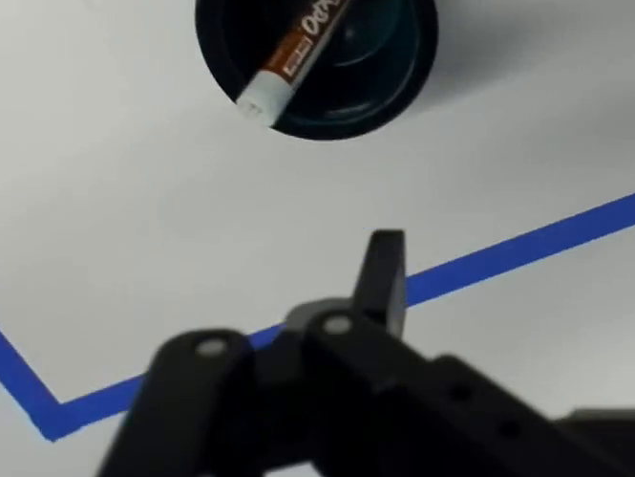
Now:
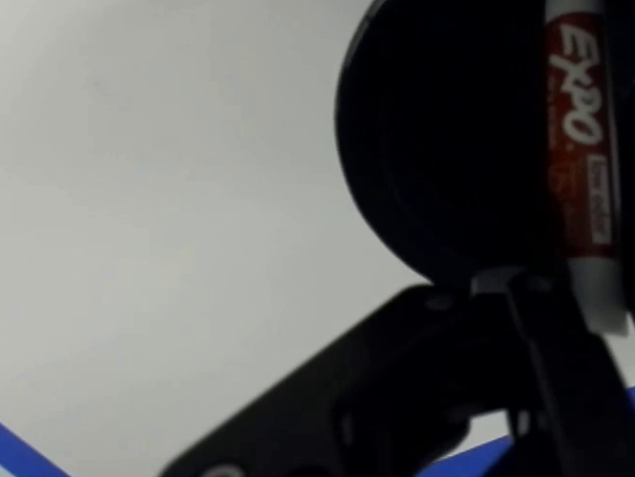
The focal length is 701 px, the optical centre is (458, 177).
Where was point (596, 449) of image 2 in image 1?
on the gripper
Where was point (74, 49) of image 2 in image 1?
out of view
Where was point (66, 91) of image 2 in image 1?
[65, 1]
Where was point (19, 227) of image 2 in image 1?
[4, 95]
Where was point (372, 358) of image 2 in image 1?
on the gripper
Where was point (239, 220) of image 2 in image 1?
[167, 110]
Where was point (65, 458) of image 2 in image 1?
out of view
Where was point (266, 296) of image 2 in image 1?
[177, 171]
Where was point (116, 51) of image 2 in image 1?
out of view
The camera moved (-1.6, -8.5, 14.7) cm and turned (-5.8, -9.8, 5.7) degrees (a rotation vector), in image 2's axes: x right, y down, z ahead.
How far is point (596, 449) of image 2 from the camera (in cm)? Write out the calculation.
Same point in image 1: it moves with the camera, so can't triangulate
Depth ≈ 7.9 cm
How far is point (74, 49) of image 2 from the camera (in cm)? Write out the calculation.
Same point in image 1: out of view, so can't triangulate
Depth ≈ 23.9 cm
